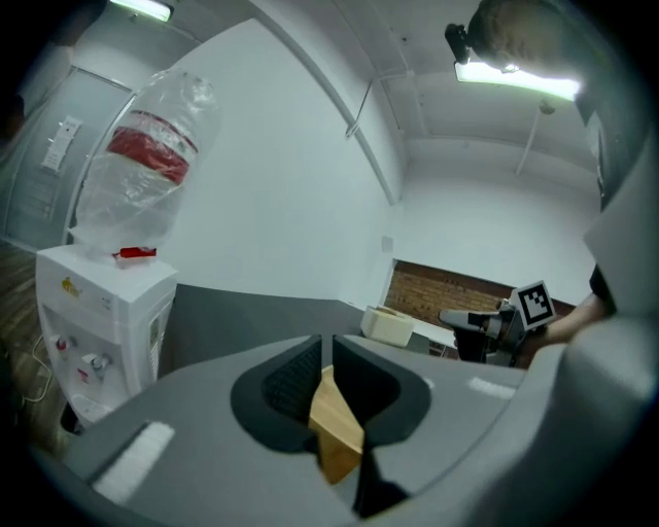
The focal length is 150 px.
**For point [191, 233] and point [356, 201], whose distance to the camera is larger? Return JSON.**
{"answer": "point [356, 201]"}

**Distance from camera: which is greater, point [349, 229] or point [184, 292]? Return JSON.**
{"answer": "point [349, 229]"}

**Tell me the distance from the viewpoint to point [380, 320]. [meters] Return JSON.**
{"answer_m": 0.575}

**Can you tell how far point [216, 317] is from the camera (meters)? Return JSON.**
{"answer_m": 0.383}

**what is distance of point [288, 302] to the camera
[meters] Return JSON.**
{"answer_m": 0.795}

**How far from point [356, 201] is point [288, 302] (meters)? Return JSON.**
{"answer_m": 0.948}

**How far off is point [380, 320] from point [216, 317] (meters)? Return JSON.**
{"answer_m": 0.569}

